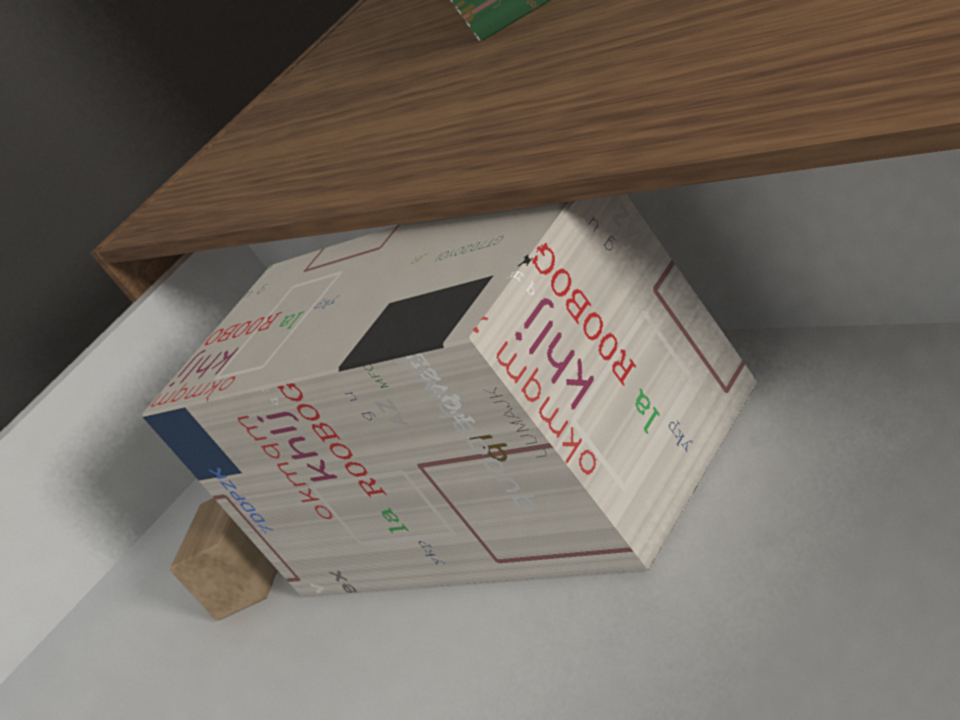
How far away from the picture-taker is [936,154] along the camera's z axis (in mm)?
364

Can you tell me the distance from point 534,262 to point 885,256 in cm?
8.1

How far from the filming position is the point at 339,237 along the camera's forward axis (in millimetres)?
575

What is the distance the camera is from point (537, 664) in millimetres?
394

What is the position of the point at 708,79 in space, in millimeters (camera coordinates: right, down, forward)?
(49, -60, 380)

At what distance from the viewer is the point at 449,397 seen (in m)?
0.387

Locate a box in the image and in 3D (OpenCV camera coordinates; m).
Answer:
(461, 402), at (-0.004, 0.009, 0.386)

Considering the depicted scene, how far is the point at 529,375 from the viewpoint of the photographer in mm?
379

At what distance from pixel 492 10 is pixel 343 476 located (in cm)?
15.6

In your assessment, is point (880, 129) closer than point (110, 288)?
Yes

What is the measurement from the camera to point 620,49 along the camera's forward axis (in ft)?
1.421

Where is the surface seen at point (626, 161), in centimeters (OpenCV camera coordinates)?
(3.1, -4.2, 37.1)

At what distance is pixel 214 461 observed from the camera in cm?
46.2

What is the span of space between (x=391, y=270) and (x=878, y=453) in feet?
0.418

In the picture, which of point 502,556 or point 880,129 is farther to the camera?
point 502,556

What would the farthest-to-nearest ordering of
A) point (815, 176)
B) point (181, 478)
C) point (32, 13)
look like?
point (32, 13), point (181, 478), point (815, 176)

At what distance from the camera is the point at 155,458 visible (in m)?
0.607

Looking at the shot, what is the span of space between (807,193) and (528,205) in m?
0.063
